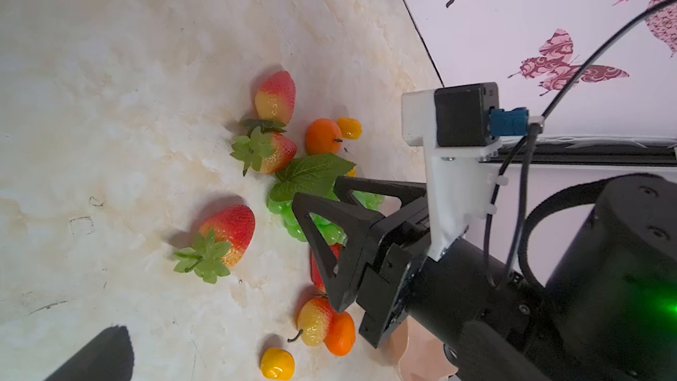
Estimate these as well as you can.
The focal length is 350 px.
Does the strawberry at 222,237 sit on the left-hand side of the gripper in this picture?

yes

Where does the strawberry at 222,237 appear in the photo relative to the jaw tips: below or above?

above

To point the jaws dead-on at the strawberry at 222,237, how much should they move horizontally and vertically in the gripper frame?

left by 4.9 cm / down by 8.1 cm

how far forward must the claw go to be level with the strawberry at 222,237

about 14.0 cm

